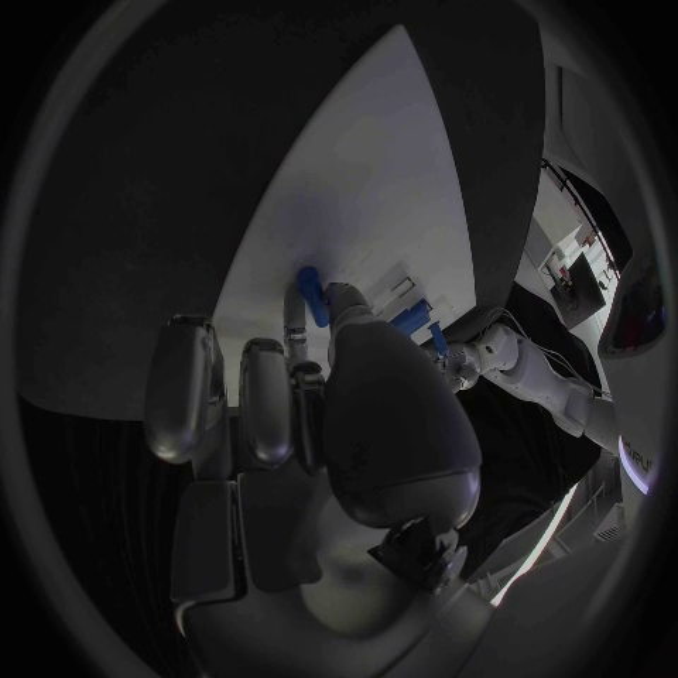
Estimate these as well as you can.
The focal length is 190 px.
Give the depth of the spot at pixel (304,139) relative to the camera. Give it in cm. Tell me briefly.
Approximately 7.3 cm.
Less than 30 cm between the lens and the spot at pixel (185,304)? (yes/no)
yes
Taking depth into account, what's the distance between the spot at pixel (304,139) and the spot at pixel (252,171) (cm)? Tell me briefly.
3.2 cm
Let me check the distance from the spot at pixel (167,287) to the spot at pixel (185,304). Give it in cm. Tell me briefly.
Looks like 2.0 cm.
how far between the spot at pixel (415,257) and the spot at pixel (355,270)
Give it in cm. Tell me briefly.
Approximately 6.4 cm.
